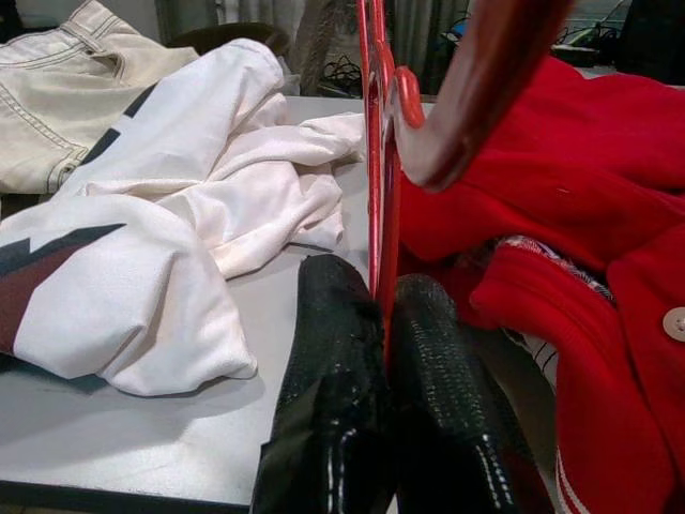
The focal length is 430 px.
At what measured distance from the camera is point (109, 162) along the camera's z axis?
29.0 centimetres

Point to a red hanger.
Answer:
(377, 161)

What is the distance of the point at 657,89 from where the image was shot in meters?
0.311

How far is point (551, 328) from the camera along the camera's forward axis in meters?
0.151

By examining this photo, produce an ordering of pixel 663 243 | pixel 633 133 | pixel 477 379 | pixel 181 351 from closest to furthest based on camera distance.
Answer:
1. pixel 477 379
2. pixel 663 243
3. pixel 181 351
4. pixel 633 133

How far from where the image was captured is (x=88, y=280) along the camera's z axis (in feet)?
0.590

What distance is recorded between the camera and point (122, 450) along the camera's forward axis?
16.9 centimetres

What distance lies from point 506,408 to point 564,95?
289 mm

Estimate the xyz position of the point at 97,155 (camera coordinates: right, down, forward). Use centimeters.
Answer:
(-16.8, -6.7, 29.9)

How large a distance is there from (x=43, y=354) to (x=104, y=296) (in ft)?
0.103

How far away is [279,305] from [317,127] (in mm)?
209

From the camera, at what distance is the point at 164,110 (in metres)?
0.320

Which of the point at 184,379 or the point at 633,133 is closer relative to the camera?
the point at 184,379

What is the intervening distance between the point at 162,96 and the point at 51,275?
0.195 metres

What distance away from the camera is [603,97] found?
0.302 metres

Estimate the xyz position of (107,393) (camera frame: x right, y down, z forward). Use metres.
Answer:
(-0.103, 0.063, 0.191)

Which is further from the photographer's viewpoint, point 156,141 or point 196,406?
point 156,141

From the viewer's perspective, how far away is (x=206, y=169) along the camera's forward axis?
0.313 meters
